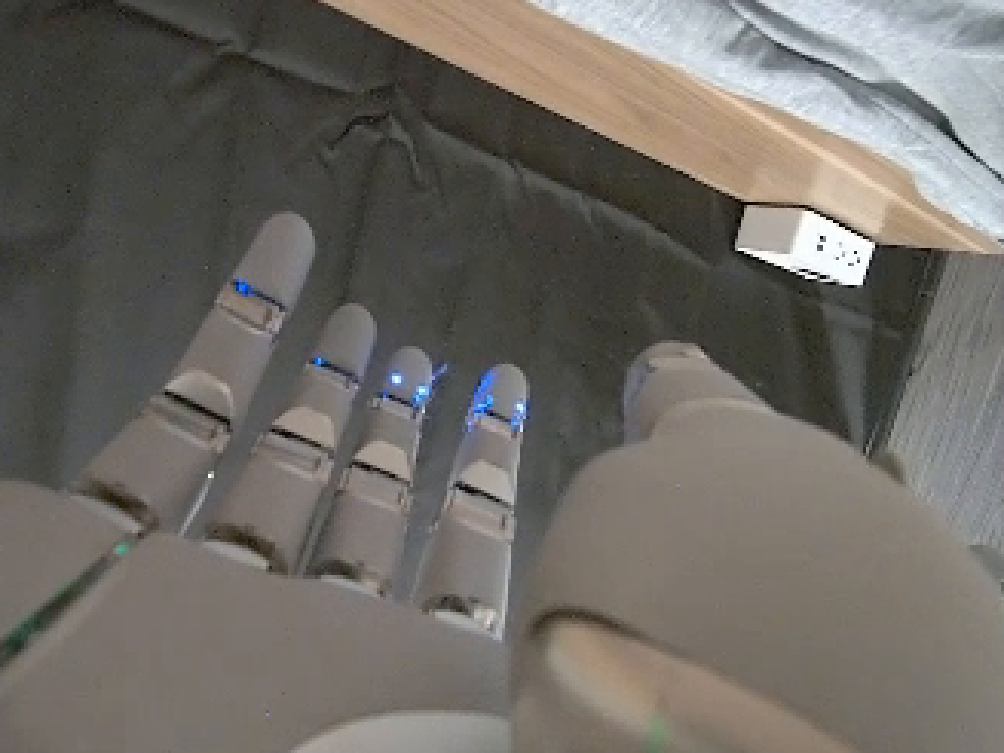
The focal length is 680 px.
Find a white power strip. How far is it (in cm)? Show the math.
Location: (797, 240)
Edge pixels: (743, 221), (868, 263)
Apparent size = √((868 − 743)² + (263 − 221)²) = 132 px
Real size ≈ 14.3 cm
Depth = focal length × real size / apparent size = 680 × 14.3 / 132 = 73.7 cm
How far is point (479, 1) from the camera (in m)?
0.398
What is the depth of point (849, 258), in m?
0.728
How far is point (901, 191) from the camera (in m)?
0.553
